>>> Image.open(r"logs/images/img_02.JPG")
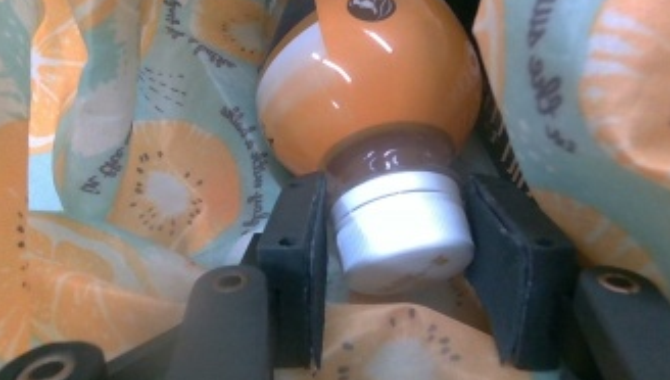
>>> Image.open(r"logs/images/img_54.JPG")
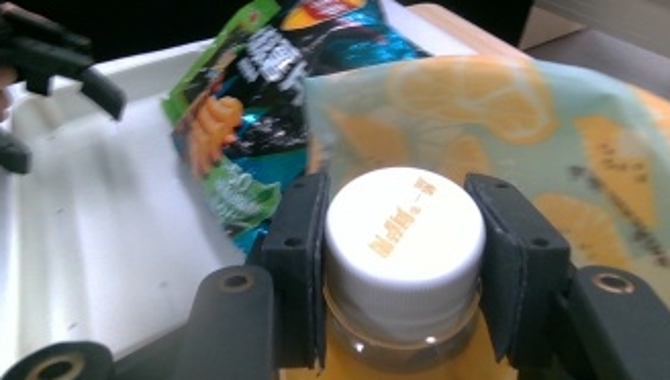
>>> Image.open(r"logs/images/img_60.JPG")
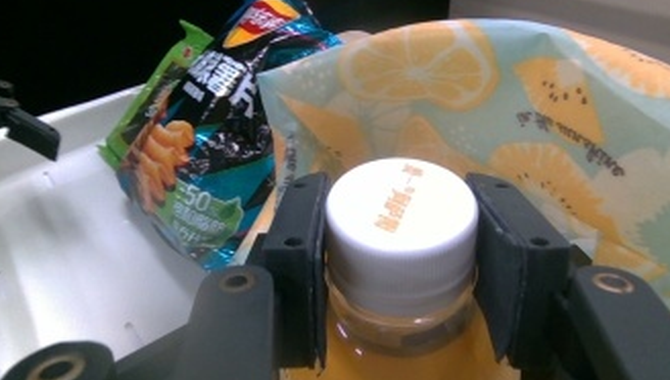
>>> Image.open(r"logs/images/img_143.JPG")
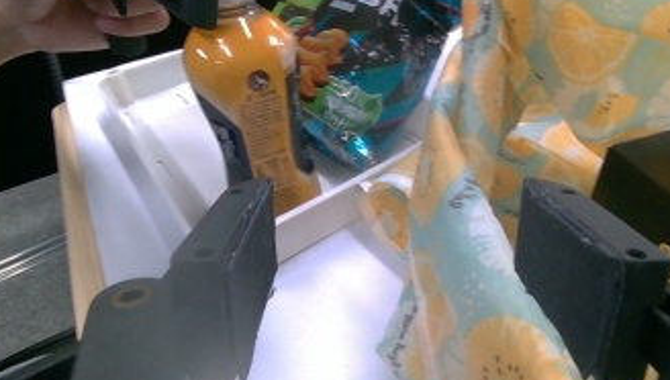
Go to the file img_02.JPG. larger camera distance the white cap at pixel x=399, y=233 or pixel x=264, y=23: pixel x=264, y=23
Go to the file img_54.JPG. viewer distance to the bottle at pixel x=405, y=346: 85 millimetres
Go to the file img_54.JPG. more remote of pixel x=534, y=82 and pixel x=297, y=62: pixel x=297, y=62
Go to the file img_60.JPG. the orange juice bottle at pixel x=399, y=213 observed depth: 87 millimetres
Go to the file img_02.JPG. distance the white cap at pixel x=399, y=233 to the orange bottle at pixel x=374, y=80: 52 millimetres
